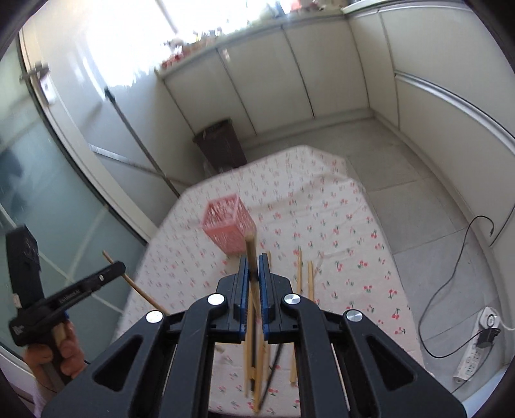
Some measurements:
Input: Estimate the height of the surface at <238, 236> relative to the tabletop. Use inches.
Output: around 2.0 in
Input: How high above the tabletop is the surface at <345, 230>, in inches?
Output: around 0.0 in
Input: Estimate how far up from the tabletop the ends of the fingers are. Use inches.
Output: around 8.0 in
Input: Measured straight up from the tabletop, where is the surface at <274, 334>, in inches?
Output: around 9.3 in
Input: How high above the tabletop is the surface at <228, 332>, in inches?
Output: around 9.6 in
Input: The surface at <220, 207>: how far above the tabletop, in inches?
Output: around 3.0 in
